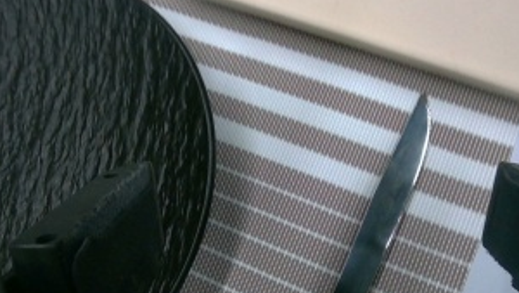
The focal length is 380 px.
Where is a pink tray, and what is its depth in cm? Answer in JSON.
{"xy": [485, 39], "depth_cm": 17.7}
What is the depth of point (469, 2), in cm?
18.1
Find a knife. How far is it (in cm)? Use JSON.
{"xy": [379, 229], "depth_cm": 16.7}
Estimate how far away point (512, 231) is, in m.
0.089
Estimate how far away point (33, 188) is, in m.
0.182
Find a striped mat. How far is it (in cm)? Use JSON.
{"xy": [275, 273], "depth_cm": 17.2}
